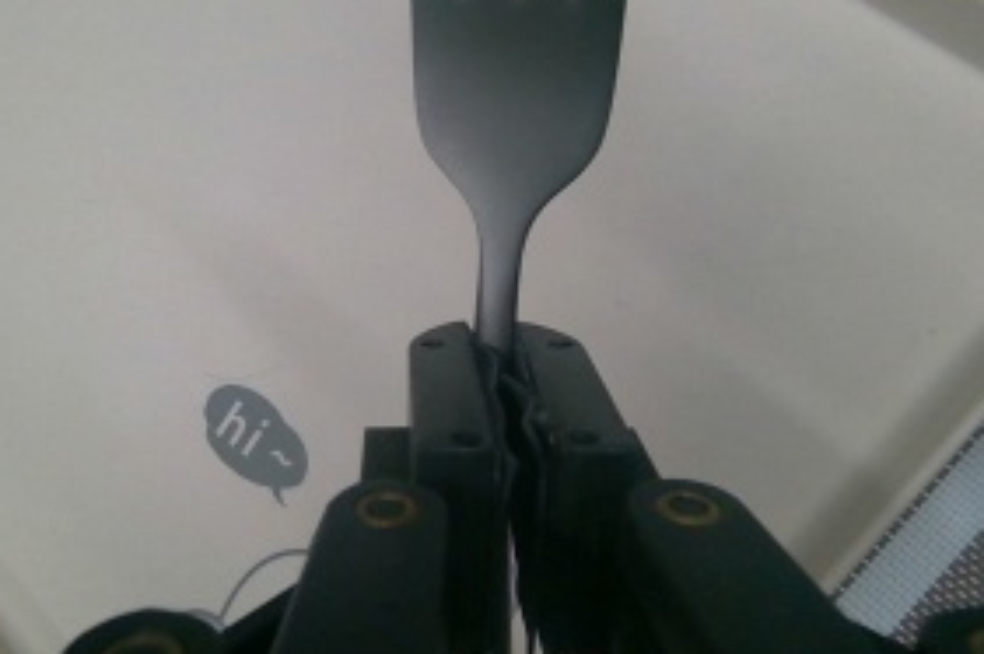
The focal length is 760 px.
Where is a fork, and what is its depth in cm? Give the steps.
Position in the image: (513, 47)
Edge pixels: (425, 138), (600, 138)
Size in pixels = 600 - 425 = 175 px
Real size ≈ 2.3 cm
Distance from the camera = focal length × real size / size in pixels = 760 × 2.3 / 175 = 10.0 cm
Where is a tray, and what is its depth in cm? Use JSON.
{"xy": [75, 222], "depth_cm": 21.0}
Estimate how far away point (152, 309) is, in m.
0.201
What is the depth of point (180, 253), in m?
0.202
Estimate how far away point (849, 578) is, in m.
0.158
